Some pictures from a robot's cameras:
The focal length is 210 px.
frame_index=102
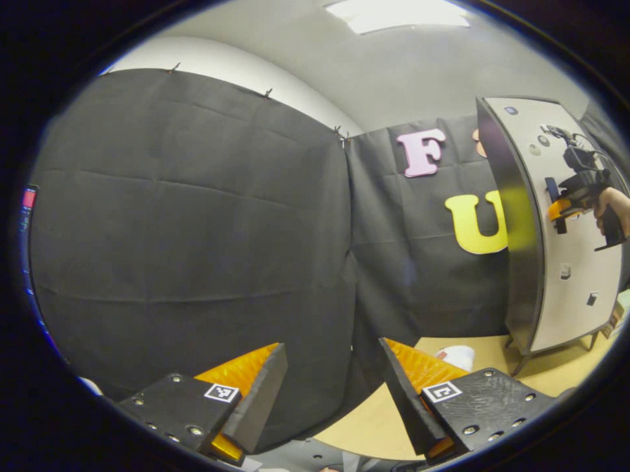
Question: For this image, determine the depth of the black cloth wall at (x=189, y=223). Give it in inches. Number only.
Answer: 21.6

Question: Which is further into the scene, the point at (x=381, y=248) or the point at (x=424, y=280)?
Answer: point at (x=381, y=248)

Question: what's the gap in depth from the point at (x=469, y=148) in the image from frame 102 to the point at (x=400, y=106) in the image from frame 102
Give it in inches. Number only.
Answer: 50.4

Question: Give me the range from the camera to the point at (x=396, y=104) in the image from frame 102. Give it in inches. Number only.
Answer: 81.0

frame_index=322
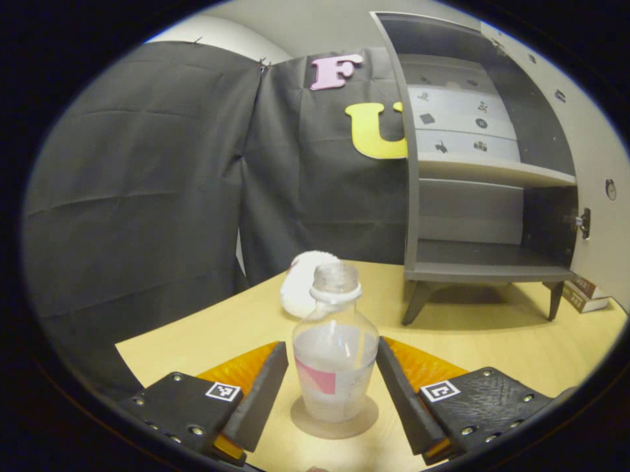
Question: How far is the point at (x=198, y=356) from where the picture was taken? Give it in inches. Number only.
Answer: 10.1

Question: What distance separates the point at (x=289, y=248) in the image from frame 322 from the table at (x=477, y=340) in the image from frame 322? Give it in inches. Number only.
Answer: 33.9

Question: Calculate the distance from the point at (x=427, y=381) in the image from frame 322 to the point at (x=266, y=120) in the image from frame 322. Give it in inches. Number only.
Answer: 45.2

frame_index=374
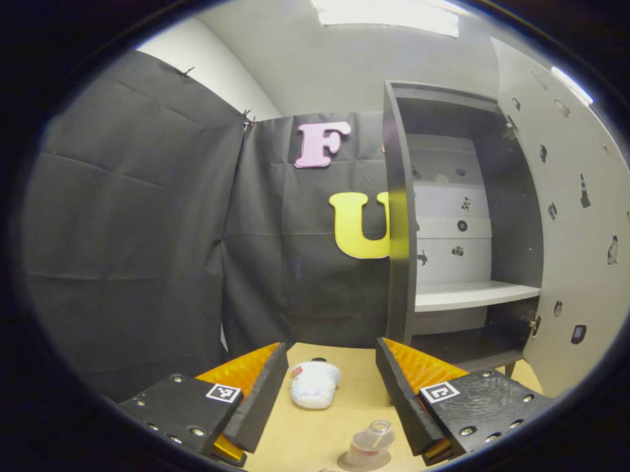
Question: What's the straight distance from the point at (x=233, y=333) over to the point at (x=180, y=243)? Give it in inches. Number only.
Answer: 22.6

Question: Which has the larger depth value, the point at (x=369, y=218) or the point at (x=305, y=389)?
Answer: point at (x=369, y=218)

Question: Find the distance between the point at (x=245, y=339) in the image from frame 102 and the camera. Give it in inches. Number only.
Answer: 23.7

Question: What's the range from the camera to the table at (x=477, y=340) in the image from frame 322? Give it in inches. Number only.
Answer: 9.2

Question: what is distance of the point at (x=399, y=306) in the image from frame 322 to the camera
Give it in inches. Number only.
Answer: 16.2

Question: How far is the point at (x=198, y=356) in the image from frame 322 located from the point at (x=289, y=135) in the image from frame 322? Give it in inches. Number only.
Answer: 39.1

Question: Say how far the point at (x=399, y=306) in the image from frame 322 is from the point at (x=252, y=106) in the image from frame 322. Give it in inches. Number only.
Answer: 48.7

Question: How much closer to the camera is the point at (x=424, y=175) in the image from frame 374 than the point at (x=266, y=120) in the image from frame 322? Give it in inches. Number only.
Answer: 8.4

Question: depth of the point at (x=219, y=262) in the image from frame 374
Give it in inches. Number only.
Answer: 37.5

